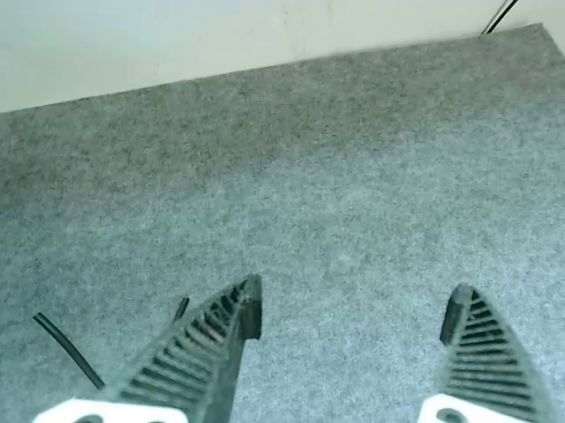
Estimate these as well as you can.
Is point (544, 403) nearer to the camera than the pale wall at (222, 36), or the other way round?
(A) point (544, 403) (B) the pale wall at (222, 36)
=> (A) point (544, 403)
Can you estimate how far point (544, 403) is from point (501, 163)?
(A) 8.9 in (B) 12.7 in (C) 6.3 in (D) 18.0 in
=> (B) 12.7 in
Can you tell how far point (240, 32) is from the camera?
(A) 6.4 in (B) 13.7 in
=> (B) 13.7 in
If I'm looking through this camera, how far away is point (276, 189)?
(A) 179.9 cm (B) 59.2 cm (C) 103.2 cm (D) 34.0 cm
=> (D) 34.0 cm
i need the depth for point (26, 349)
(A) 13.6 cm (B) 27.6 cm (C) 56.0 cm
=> (B) 27.6 cm
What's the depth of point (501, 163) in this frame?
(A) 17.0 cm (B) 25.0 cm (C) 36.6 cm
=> (C) 36.6 cm
